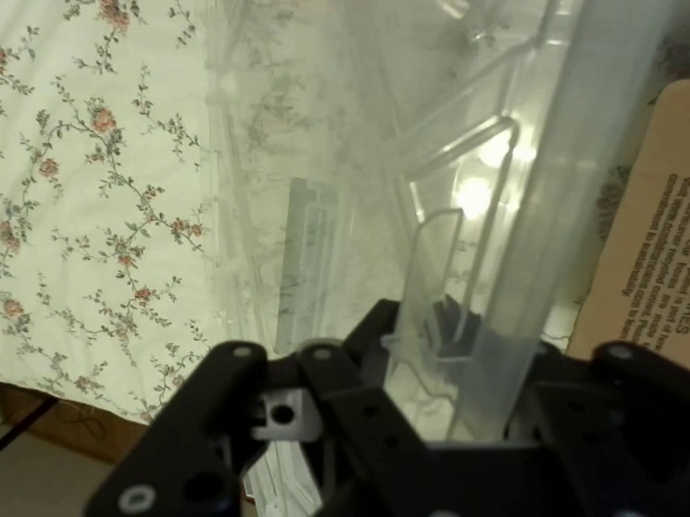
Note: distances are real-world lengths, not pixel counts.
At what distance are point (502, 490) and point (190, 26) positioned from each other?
0.542m

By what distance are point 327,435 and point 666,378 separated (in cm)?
7.4

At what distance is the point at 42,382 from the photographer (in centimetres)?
82.2

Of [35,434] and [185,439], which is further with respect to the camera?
[35,434]

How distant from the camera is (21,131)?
2.064 feet

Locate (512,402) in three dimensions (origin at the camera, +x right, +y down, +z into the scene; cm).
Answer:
(4.2, 3.7, 13.6)

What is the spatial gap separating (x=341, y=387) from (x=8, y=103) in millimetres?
683

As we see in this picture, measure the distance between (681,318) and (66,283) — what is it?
70.5 centimetres

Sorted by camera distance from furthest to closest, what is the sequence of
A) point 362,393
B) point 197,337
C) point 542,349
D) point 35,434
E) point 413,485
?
point 35,434 → point 197,337 → point 542,349 → point 362,393 → point 413,485

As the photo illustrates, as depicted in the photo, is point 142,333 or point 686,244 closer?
point 686,244

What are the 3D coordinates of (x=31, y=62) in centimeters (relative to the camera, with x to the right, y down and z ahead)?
(-35.7, -22.4, 58.6)

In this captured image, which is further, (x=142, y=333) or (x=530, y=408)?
(x=142, y=333)

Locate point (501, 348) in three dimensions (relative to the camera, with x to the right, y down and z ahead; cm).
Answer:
(4.2, 2.4, 14.4)

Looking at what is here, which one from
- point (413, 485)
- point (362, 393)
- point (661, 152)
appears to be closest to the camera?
point (413, 485)

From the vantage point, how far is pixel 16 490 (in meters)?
2.043

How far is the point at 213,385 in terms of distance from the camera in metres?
0.110

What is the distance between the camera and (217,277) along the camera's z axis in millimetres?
643

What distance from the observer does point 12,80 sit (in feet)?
1.979

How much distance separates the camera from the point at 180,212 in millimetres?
615

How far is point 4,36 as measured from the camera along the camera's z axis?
58.3cm

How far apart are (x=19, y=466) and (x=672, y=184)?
2.563 m

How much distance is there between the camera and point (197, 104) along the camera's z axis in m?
0.554

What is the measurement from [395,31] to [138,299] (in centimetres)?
46.7
